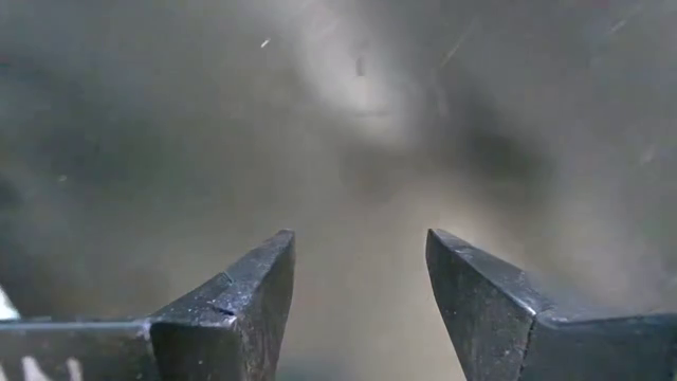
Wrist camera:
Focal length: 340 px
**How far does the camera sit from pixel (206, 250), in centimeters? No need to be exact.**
23 cm

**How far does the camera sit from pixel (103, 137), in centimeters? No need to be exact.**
24 cm

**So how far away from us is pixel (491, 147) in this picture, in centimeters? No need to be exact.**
17 cm

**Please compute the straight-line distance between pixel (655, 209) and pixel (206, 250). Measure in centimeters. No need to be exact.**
24 cm

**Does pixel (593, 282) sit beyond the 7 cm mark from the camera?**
yes

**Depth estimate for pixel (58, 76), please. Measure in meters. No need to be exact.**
0.24 m

